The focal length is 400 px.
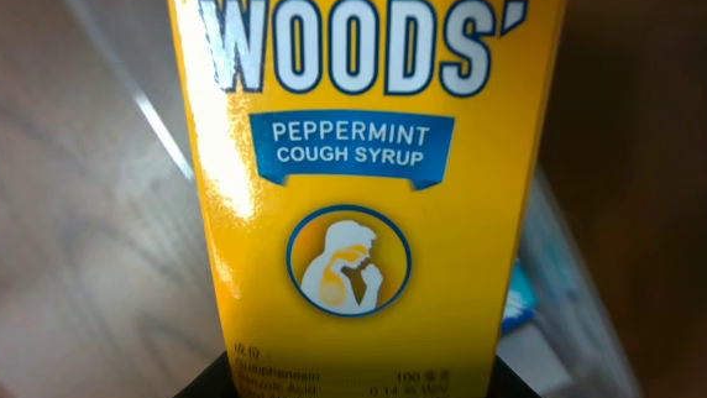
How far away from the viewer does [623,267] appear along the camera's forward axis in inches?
11.00

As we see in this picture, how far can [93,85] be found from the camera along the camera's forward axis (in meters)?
0.26

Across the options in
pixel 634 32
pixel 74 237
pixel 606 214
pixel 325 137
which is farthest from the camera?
pixel 74 237

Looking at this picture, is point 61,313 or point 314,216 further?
point 61,313

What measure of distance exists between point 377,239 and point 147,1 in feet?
0.88

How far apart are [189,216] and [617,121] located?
29.4cm

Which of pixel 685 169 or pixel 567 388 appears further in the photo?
pixel 567 388

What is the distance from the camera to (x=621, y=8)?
0.24 m

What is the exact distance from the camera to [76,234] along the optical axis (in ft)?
0.95

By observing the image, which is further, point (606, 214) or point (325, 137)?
point (606, 214)

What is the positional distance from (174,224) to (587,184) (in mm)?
286

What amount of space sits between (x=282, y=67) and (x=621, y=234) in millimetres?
301

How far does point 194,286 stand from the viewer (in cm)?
29.7

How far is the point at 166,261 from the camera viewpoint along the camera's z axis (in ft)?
0.96

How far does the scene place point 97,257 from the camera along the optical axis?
295 mm

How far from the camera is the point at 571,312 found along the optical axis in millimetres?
290

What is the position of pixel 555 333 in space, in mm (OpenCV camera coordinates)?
(151, 100, 294)

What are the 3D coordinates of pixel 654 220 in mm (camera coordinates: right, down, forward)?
(207, 15, 270)

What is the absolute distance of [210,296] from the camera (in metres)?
0.30

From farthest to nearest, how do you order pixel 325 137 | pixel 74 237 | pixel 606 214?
pixel 74 237 → pixel 606 214 → pixel 325 137

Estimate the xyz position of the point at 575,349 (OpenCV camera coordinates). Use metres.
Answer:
(0.168, 0.113, 0.297)

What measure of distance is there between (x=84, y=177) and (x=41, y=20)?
4.01 inches
